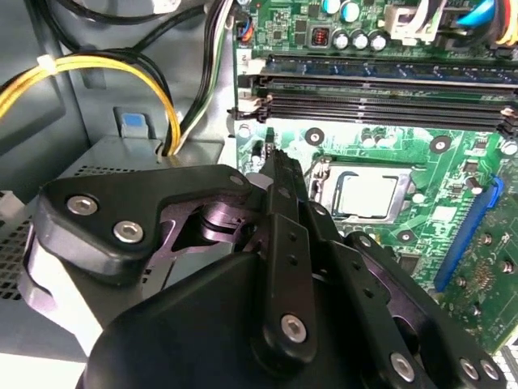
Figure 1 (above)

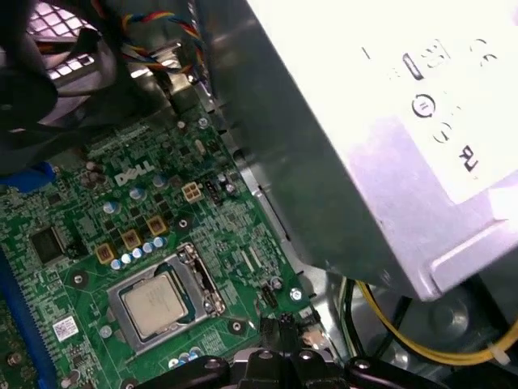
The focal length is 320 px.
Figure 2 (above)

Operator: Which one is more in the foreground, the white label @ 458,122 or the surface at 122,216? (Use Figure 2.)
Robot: The white label @ 458,122 is closer to the camera.
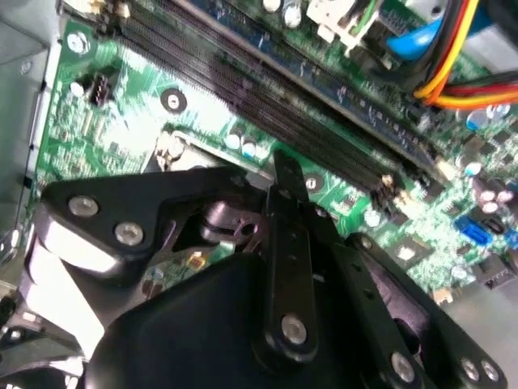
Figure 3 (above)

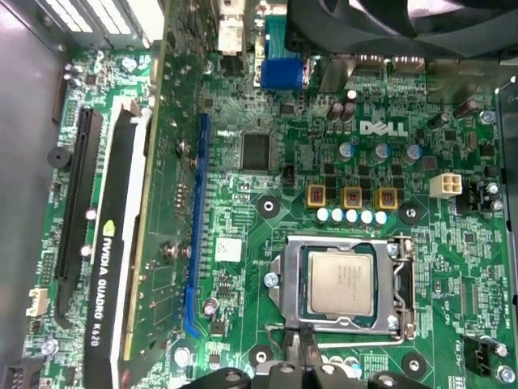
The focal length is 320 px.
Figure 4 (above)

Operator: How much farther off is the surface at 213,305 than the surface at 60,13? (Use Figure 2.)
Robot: 2.7 inches.
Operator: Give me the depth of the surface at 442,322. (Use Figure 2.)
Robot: Somewhere near 8.8 inches.
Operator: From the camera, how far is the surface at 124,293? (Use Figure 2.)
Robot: Looks like 7.8 inches.
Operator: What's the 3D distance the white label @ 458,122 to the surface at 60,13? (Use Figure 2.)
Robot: Around 6.2 inches, point to point.
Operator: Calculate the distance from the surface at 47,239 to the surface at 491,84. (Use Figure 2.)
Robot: That's roughly 9.3 inches.
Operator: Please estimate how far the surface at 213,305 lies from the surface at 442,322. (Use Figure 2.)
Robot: The distance is about 6.3 inches.
